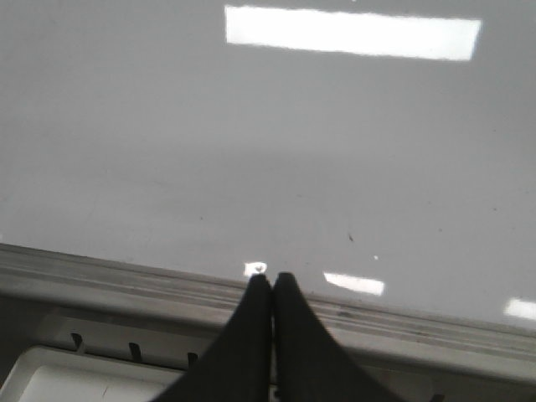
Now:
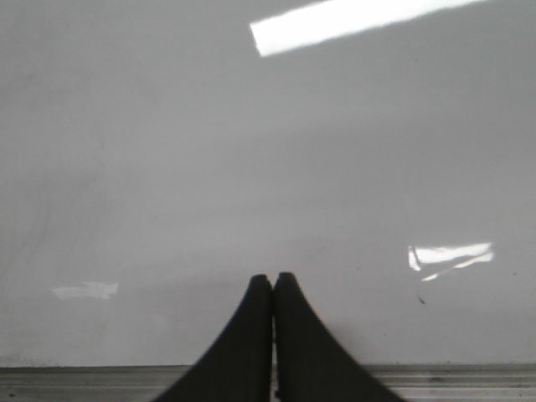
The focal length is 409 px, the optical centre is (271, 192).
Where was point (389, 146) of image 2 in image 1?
[359, 87]
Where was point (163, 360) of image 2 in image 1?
[65, 248]
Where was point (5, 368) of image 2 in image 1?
out of view
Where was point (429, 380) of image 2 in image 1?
[338, 314]
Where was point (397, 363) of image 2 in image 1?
[312, 292]
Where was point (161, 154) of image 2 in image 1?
[124, 31]
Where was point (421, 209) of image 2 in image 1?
[372, 153]
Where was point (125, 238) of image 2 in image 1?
[57, 108]
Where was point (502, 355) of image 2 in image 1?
[410, 302]
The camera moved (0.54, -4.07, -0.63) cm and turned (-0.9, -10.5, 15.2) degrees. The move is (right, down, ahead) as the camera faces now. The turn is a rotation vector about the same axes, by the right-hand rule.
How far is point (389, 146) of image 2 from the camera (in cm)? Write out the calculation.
Match in image 1: (359, 87)
Lens distortion: small
With the camera's turn undone = (359, 87) rotated by (0.9, 10.5, -15.2) degrees = (407, 44)
Parallax in y = 44 - 146 = -102 px
Pixels from centre = 44 - 192 = -148 px
Depth = (focal length * move down - pixels from centre * move ahead) / parallax = (409 * (-4.07) - (-148) * (-0.63)) / (-102) = (-1664.63 - 93.24) / (-102) = -1757.87 / (-102) = 17.2 cm
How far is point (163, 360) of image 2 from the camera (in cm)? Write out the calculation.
Match in image 1: (65, 248)
Lens distortion: small
With the camera's turn undone = (65, 248) rotated by (0.9, 10.5, -15.2) degrees = (171, 277)
Parallax in y = 277 - 360 = -83 px
Pixels from centre = 277 - 192 = 85 px
Depth = (focal length * move down - pixels from centre * move ahead) / parallax = (409 * (-4.07) - 85 * (-0.63)) / (-83) = (-1664.63 - (-53.55)) / (-83) = -1611.08 / (-83) = 19.4 cm
